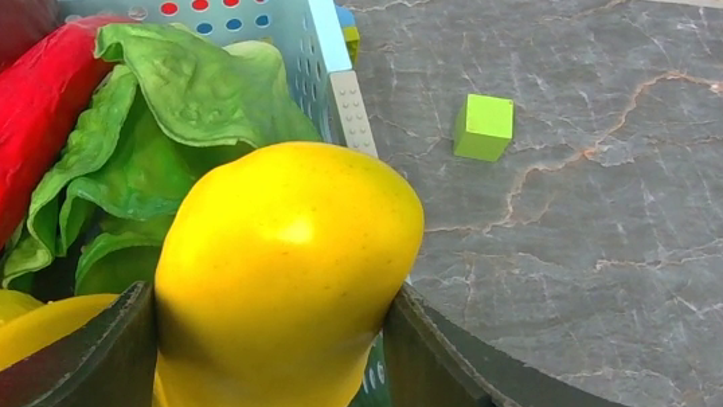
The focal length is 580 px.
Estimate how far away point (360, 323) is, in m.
0.128
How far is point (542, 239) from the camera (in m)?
0.305
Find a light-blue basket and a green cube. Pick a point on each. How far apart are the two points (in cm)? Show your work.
Light-blue basket: pixel (290, 4), depth ~ 27.9 cm
Green cube: pixel (484, 126), depth ~ 30.3 cm
Gap in the image plane ~ 11.5 cm
Depth gap = 30.3 - 27.9 = 2.4 cm
Total distance = sqrt(gap in the image plane**2 + depth gap**2) = sqrt(11.5**2 + 2.4**2) = 11.7 cm
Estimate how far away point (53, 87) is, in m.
0.191
